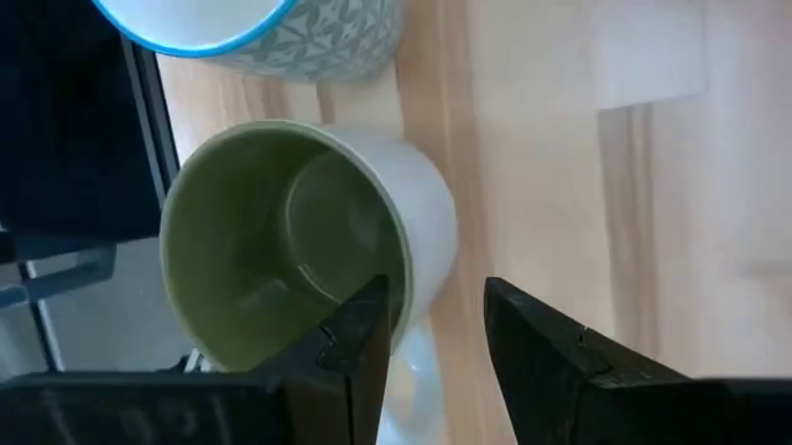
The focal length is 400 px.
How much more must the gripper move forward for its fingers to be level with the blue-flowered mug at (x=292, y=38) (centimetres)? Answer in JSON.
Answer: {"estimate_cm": 2.6}
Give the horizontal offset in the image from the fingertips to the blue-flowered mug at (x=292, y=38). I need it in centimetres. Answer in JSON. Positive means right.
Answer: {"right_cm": -4.0}
